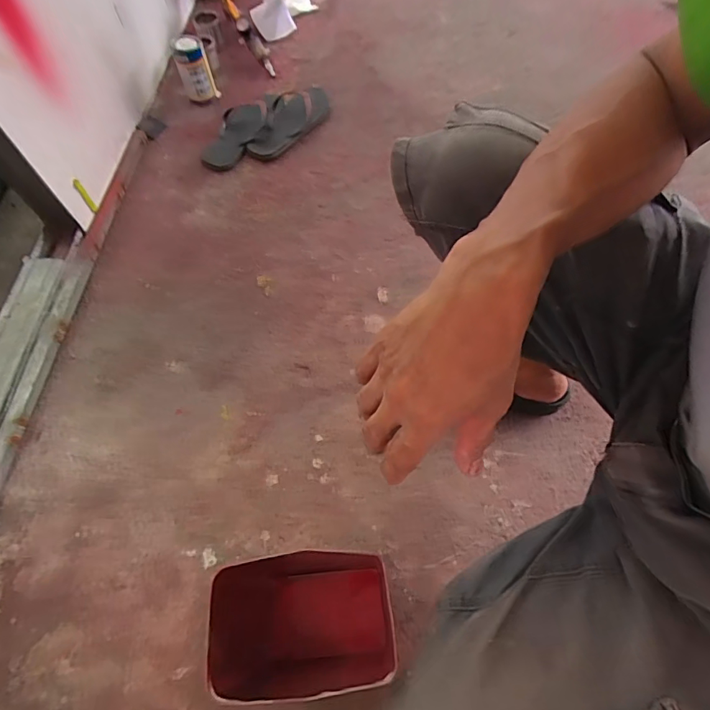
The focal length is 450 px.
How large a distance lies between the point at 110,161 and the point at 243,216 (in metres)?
0.308

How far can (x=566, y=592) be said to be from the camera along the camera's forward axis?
0.389m

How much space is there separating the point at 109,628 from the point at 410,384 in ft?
2.004

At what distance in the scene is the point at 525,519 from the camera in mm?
663

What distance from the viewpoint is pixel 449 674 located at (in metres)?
0.368

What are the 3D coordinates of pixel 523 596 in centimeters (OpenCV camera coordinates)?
(14.8, 21.2, 39.5)

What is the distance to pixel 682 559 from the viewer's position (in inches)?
13.11

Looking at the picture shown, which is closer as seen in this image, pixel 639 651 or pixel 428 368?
pixel 428 368

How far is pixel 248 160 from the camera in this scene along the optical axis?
100.6 centimetres

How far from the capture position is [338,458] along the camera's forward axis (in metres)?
0.717

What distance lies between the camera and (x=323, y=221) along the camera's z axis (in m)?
0.934

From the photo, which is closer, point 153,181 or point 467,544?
point 467,544

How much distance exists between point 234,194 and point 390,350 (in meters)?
0.799

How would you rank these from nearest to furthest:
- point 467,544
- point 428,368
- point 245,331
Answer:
point 428,368 < point 467,544 < point 245,331

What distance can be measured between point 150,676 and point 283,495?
279 millimetres

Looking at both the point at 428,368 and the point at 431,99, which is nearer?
the point at 428,368

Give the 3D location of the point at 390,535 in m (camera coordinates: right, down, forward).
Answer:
(0.052, 0.264, 0.658)

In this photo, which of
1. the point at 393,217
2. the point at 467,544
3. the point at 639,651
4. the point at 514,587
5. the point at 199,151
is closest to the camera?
the point at 639,651

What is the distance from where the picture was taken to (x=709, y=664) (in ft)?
1.057

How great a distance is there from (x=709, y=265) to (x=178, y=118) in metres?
1.172

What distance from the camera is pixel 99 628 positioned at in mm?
615

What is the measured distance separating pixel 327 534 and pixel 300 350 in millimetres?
314

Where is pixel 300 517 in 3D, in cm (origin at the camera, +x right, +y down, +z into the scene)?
(-8.2, 24.4, 67.4)
